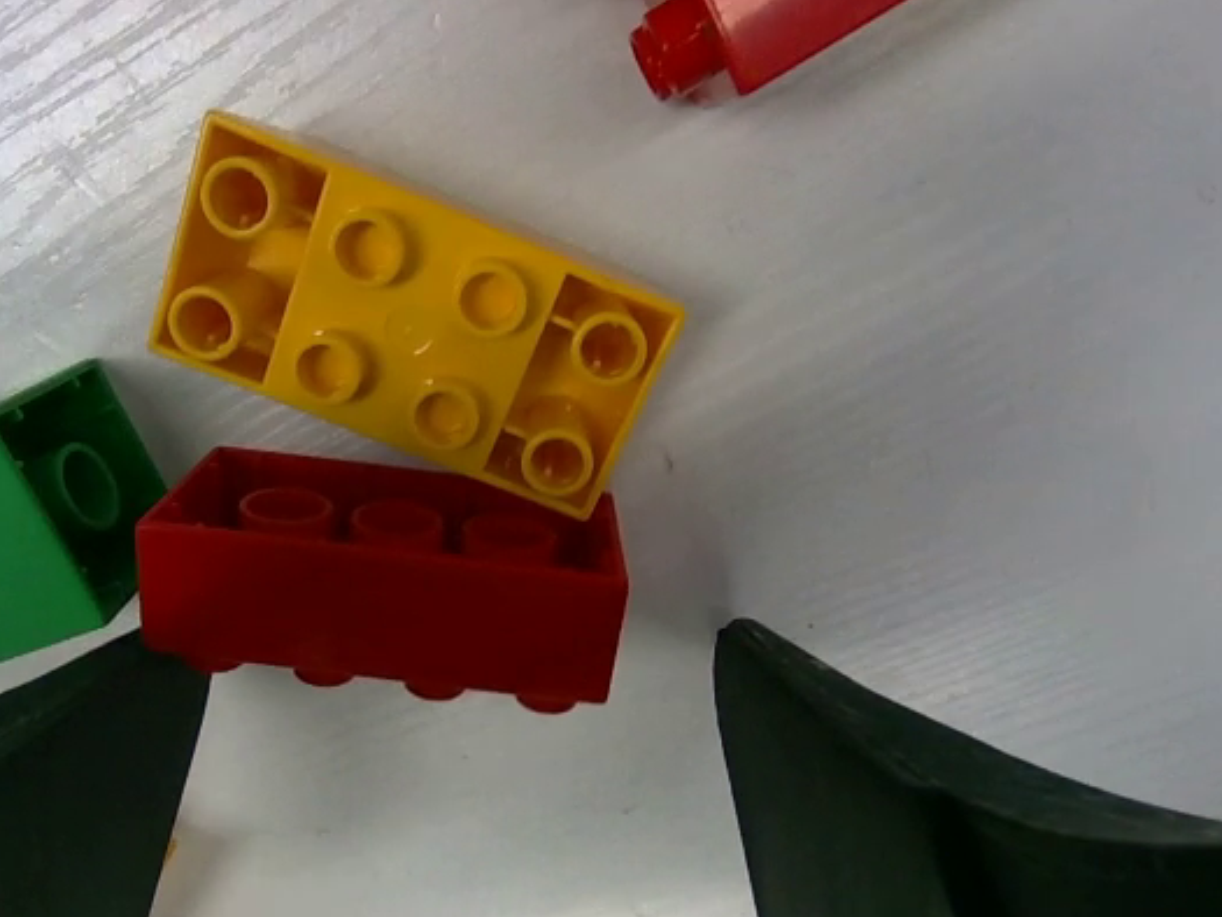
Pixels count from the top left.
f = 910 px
Q: If the red brick at column 385, row 573 had to go to where the yellow brick at column 417, row 308 is, what would the move be in the camera's left/right, up/down and forward/back directions?
A: 4 millimeters right, 33 millimeters up and 2 millimeters back
Q: Check this for me: is the yellow brick at column 417, row 308 narrower than 48 millimeters? Write 1 for yes and 0 for no.
A: 1
